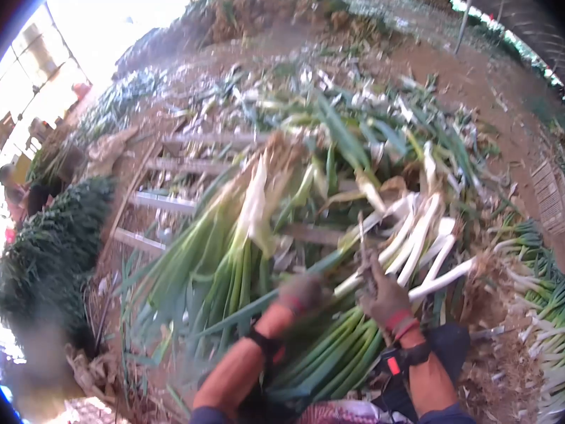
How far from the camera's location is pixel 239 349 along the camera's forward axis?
303 millimetres

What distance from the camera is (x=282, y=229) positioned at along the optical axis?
81.7 centimetres

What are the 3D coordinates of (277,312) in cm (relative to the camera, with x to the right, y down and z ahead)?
(-0.9, 17.9, 36.2)

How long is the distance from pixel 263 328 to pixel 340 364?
25.0 centimetres

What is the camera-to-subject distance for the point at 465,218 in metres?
0.73

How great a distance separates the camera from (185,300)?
1.743ft

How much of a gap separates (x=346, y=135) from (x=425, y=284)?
1.761 ft

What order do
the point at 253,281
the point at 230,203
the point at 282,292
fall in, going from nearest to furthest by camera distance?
the point at 282,292, the point at 253,281, the point at 230,203

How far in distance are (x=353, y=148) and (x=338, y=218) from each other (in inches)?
10.93

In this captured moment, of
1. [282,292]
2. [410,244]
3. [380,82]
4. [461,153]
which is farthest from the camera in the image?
[380,82]

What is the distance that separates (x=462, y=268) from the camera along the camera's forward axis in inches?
14.63

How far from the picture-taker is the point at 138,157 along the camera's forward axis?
138.0 cm

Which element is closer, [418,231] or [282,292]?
[282,292]

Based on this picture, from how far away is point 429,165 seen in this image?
58.1 cm

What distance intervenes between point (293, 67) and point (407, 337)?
1807 millimetres

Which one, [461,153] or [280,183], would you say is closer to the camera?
[280,183]

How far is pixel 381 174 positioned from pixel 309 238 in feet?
1.11

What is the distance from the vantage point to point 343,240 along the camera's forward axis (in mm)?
555

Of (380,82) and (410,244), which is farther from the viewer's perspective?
(380,82)

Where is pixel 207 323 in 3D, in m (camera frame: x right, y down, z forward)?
(-0.204, 0.294, 0.503)

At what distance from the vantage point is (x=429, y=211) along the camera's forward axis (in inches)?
19.52

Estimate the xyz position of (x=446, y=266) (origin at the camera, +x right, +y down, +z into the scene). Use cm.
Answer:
(65.6, 20.7, 66.7)

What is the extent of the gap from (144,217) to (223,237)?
89.4cm
